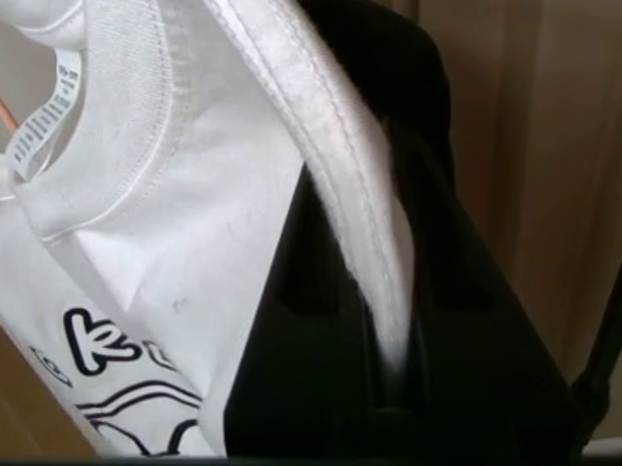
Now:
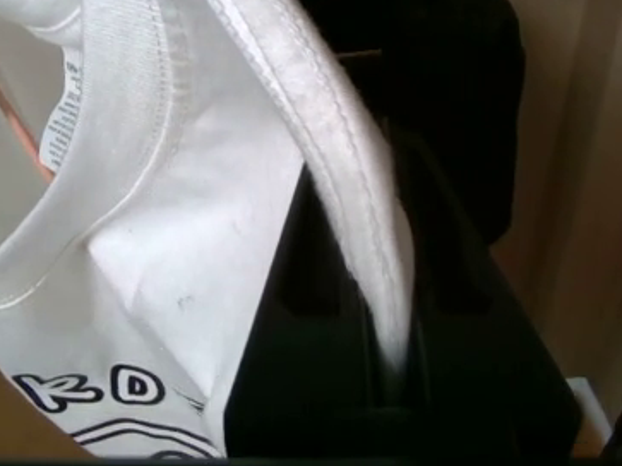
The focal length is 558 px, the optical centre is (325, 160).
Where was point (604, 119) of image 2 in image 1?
[533, 137]
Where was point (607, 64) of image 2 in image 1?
[530, 86]
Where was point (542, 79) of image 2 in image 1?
[473, 104]
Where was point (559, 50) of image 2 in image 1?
[485, 76]
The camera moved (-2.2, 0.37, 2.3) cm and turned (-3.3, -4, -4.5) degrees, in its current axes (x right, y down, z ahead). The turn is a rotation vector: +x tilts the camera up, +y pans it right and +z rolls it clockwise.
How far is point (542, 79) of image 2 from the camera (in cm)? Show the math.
Match in image 1: (473, 104)
Lens distortion: small
Corrected for the turn = (473, 104) rotated by (3.3, 4, 4.5) degrees = (522, 83)
Disparity in x = 522 - 542 = -20 px
Pixels from centre = 522 - 325 = 197 px
Depth = (focal length * move right - pixels from centre * move ahead) / disparity = (558 * (-2.2) - 197 * 2.3) / (-20) = (-1227.6 - 453.1) / (-20) = -1680.7 / (-20) = 84.0 cm
